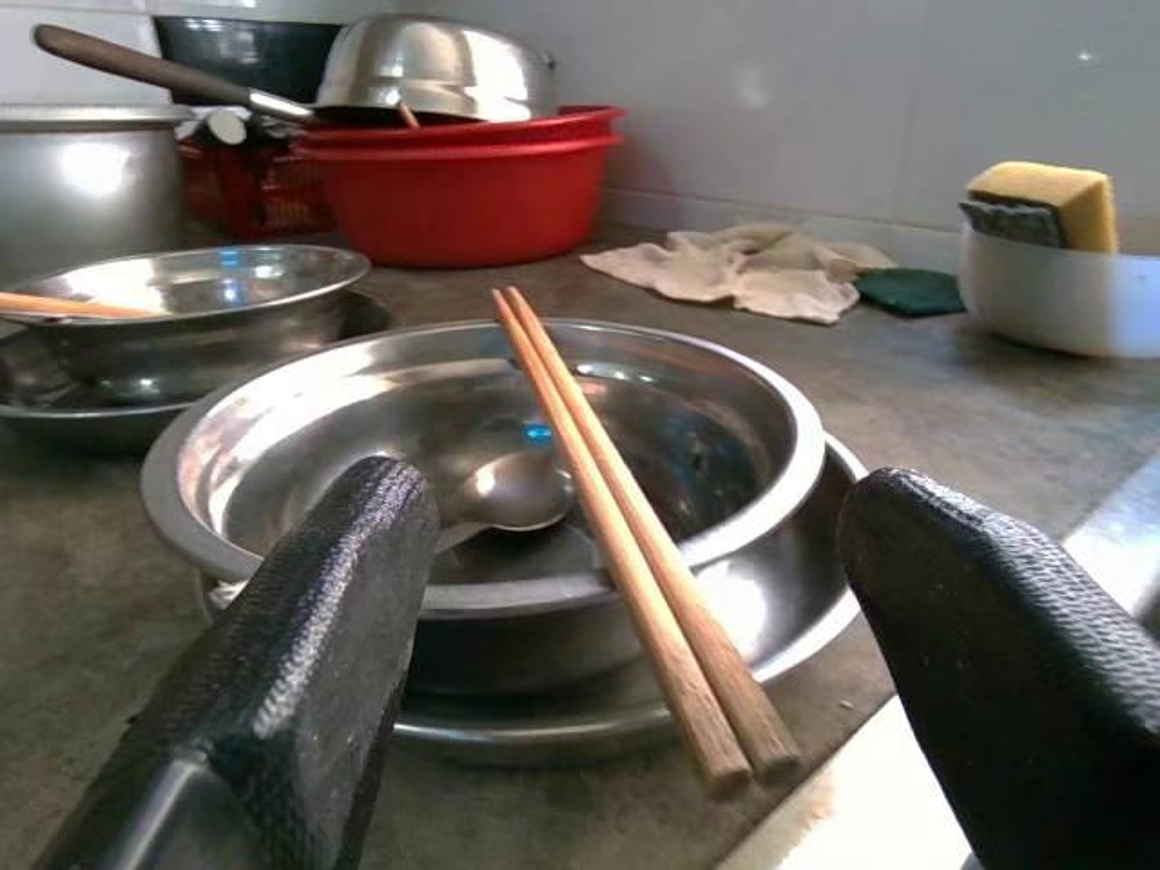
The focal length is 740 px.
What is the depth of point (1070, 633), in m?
0.062
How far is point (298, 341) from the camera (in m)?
0.320
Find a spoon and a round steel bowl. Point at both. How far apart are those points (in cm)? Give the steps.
Spoon: pixel (517, 493), depth ≈ 23.6 cm
Round steel bowl: pixel (432, 64), depth ≈ 55.1 cm
Difference across the image ≈ 30.8 cm
Depth difference = 55.1 - 23.6 = 31.5 cm
Total distance = √(difference across the image² + depth difference²) = √(30.8² + 31.5²) = 44.1 cm
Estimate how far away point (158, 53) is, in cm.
80.3
